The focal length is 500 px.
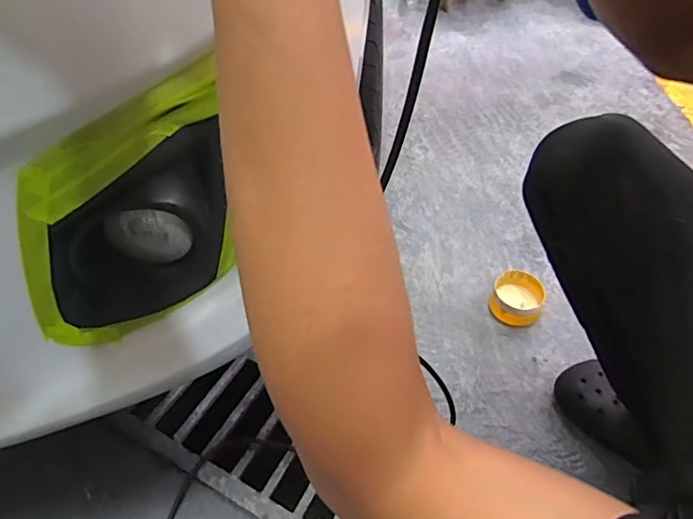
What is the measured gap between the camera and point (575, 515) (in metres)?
0.168

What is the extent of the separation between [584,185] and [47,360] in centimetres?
49.5

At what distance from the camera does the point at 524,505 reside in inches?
6.94

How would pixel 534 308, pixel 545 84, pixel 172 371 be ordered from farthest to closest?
pixel 545 84
pixel 534 308
pixel 172 371

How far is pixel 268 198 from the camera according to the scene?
0.605 feet

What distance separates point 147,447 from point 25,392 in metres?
0.295

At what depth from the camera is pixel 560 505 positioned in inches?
6.78

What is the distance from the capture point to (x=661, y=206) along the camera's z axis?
42.5 centimetres

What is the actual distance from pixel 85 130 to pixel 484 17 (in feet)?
5.015

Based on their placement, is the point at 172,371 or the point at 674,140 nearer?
the point at 172,371

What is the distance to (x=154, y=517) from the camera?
2.094 ft

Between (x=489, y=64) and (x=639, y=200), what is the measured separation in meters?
1.041

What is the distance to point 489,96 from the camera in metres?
1.272

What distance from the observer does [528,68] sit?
138.1 centimetres

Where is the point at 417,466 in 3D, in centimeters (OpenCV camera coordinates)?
(2.8, 8.2, 19.7)

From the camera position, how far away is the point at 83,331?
0.446m

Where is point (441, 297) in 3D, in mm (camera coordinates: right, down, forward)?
(163, 66, 861)

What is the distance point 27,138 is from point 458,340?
655 mm

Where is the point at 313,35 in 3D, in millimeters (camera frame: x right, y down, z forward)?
(-11, -78, 174)

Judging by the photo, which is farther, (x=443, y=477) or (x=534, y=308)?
(x=534, y=308)

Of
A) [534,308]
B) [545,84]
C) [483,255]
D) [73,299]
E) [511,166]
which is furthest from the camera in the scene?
[545,84]

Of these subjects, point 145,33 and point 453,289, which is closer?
point 145,33

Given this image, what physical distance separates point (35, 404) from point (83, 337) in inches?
2.94
